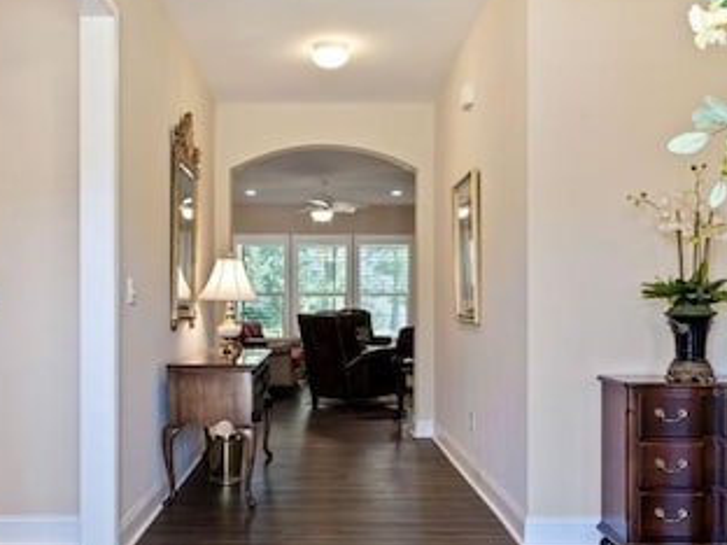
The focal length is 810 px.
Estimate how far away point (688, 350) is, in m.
3.393
